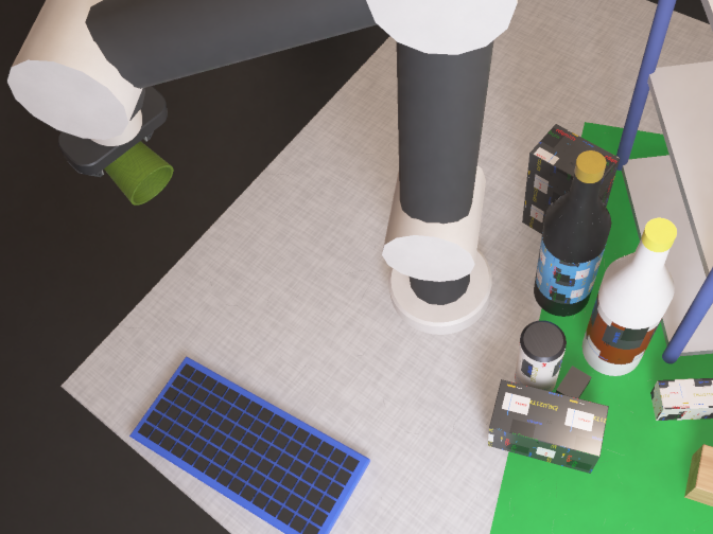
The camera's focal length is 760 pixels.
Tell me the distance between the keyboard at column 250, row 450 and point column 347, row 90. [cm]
~62.3 cm
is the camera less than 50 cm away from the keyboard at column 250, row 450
no
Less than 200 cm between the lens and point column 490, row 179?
yes
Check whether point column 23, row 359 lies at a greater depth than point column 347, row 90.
yes
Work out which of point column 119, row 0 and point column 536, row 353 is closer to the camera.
point column 119, row 0
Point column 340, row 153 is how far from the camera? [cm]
~122.5 cm
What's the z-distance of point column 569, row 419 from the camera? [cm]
~89.1 cm
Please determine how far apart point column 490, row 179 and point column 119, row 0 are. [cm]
~65.3 cm
